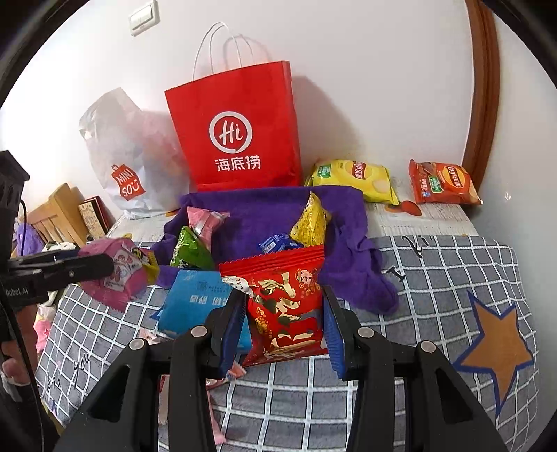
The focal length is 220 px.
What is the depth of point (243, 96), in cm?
29.4
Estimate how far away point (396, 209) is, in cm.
38.2
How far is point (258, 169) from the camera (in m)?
0.391
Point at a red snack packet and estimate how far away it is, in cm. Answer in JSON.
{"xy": [285, 303], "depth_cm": 9.9}
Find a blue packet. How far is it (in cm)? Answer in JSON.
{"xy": [279, 242], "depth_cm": 30.6}
